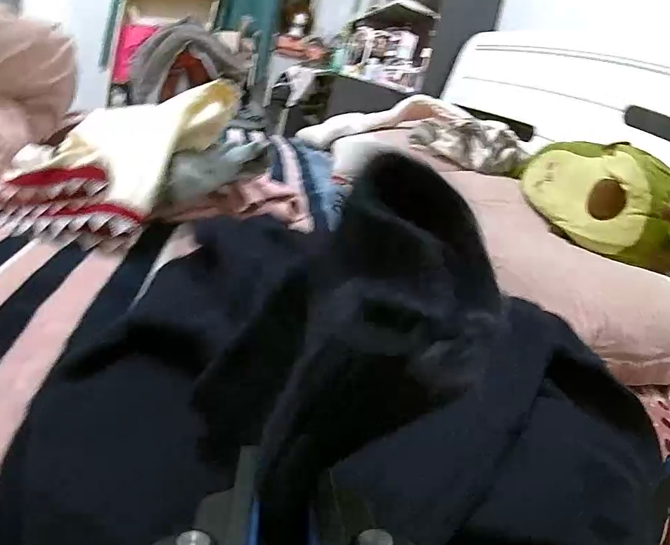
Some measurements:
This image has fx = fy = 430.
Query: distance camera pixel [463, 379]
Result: 7.9 cm
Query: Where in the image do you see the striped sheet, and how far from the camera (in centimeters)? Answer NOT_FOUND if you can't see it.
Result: [18, 323], 23.6 cm
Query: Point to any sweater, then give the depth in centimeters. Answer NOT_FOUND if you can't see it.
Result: [398, 266], 9.1 cm
